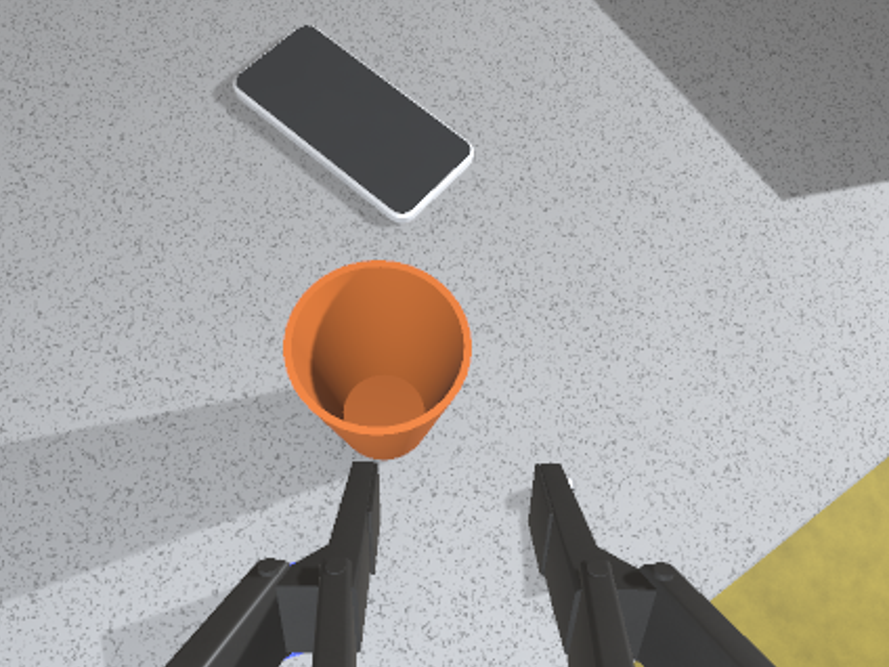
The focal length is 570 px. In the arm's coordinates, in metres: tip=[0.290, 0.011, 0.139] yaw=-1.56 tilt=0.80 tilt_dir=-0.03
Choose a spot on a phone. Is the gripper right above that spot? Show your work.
Phone: pixel (355, 122)
Going straight down, the gripper lands at: (431, 527)
Offset right in the image ≈ -0.049 m
Offset up in the image ≈ 0.247 m
Image right, in the arm's axes = (cos(yaw), sin(yaw)) = (cos(-1.56), sin(-1.56)) = (0.011, -1.000)
Image up, in the arm's axes = (-sin(yaw), cos(yaw)) = (1.000, 0.011)
Move = offset right · image right + offset up · image up = -0.049 · (0.011, -1.000) + 0.247 · (1.000, 0.011) = (0.246, 0.052) m
New position = tip + move = (0.290, 0.011) + (0.246, 0.052) = (0.536, 0.063) m
Distance to move = √(0.246² + 0.052²) = 0.251 m
Lined up (within 0.02 m)? 0.251 ≥ 0.02, so no
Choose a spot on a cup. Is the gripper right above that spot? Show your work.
Cup: pixel (378, 353)
Going straight down, the gripper lands at: (431, 527)
Offset right in the image ≈ -0.029 m
Offset up in the image ≈ 0.084 m
Image right, in the arm's axes = (cos(yaw), sin(yaw)) = (cos(-1.56), sin(-1.56)) = (0.011, -1.000)
Image up, in the arm's axes = (-sin(yaw), cos(yaw)) = (1.000, 0.011)
Move = offset right · image right + offset up · image up = -0.029 · (0.011, -1.000) + 0.084 · (1.000, 0.011) = (0.084, 0.030) m
New position = tip + move = (0.290, 0.011) + (0.084, 0.030) = (0.374, 0.041) m
Distance to move = √(0.084² + 0.030²) = 0.089 m
Lined up (within 0.02 m)? 0.089 ≥ 0.02, so no
